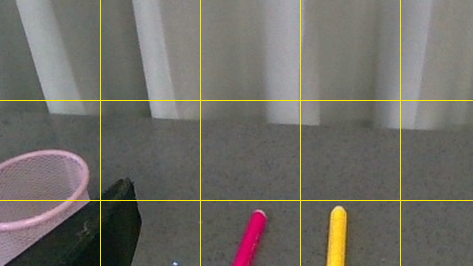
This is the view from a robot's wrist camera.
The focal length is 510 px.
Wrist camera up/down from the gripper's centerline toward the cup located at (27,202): down
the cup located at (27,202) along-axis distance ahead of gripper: 24.1 cm
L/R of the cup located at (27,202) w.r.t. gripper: left
